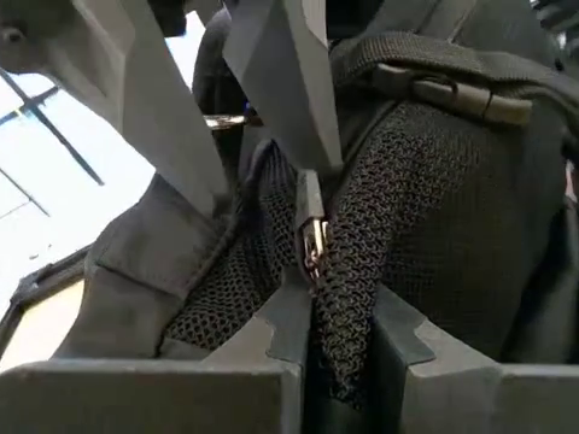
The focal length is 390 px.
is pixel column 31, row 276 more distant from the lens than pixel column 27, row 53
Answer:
Yes
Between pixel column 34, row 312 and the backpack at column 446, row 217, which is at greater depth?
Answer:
Pixel column 34, row 312
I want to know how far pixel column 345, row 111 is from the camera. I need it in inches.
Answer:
4.9 inches
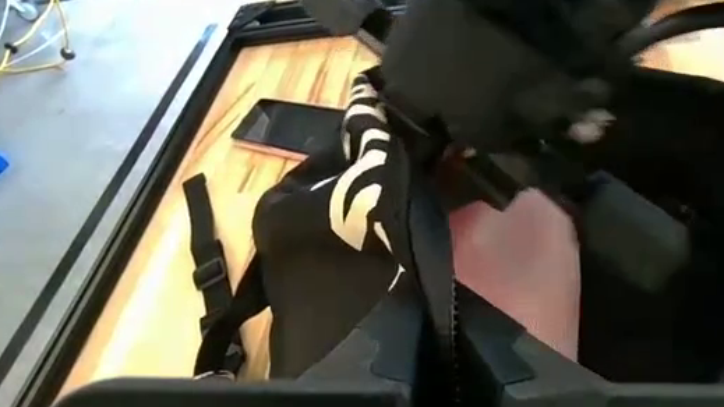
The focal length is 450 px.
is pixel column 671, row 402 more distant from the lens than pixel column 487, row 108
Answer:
No
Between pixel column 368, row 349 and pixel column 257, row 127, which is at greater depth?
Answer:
Pixel column 257, row 127
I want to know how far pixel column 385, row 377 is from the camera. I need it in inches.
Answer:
2.3 inches
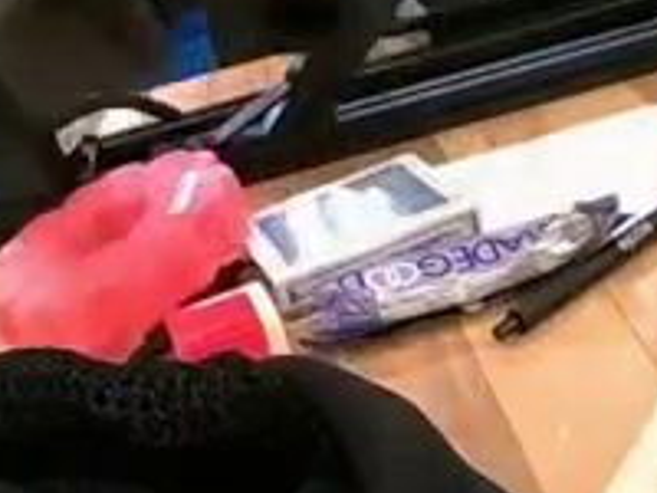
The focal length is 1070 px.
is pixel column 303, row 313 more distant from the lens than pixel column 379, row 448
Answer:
Yes
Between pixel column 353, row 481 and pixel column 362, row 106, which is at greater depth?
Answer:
Pixel column 362, row 106
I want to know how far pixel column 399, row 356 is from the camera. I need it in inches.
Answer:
16.4 inches
